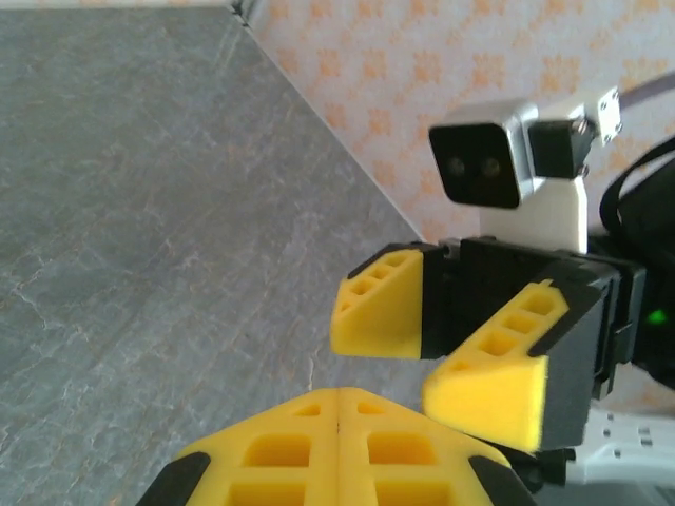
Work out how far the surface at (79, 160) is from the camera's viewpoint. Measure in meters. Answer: Depth: 0.438 meters.
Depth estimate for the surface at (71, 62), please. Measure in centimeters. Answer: Around 49.1 centimeters.
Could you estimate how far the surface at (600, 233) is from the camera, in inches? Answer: 9.1 inches, roughly.
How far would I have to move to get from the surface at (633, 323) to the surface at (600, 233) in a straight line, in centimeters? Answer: 8.5 centimeters
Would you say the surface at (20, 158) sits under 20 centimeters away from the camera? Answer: No
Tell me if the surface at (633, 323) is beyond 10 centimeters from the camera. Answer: Yes
